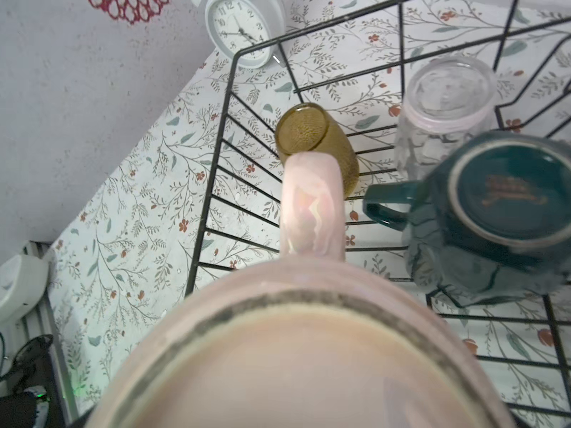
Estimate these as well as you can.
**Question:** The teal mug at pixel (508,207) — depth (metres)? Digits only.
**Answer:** 0.097

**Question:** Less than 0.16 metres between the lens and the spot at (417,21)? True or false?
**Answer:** False

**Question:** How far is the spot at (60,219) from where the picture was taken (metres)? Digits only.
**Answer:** 0.537

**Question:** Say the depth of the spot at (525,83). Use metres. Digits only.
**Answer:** 0.232

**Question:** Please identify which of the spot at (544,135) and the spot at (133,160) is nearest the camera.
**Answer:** spot at (544,135)

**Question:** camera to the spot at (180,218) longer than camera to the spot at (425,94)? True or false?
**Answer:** True

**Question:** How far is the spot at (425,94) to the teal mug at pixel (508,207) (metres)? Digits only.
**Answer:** 0.107

